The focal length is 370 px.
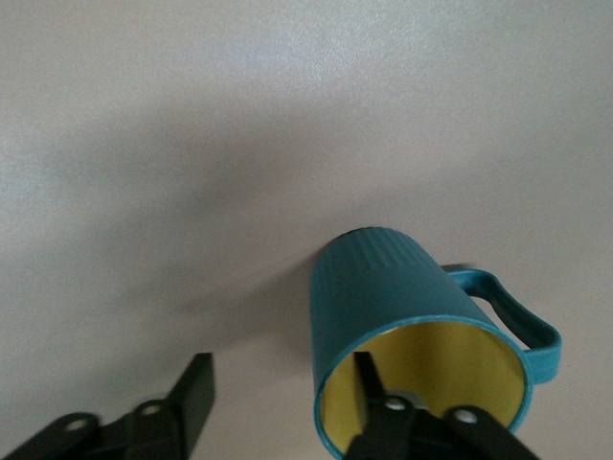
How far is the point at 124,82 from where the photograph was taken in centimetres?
17.4

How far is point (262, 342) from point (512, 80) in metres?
0.201

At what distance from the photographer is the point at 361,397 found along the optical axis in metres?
0.134

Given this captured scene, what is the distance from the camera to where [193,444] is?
0.428ft

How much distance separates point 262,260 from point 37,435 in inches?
5.00

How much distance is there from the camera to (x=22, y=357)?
0.741ft

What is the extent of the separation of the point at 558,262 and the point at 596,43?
119mm

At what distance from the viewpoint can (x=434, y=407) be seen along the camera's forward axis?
0.178 meters

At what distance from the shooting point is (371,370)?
0.451 feet

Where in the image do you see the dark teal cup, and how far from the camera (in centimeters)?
(398, 298), 14.3 centimeters

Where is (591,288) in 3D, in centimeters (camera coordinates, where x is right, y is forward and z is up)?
(17.8, 23.1, -3.6)

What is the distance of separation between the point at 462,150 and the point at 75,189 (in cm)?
20.4

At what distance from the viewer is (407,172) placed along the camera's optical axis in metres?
0.198

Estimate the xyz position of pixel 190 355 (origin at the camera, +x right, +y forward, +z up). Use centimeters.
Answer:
(-7.5, 23.2, -7.8)

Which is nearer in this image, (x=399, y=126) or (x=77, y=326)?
(x=399, y=126)

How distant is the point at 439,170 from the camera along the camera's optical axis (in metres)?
0.198

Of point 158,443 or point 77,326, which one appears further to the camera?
point 77,326

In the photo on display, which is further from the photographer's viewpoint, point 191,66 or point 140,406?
point 191,66
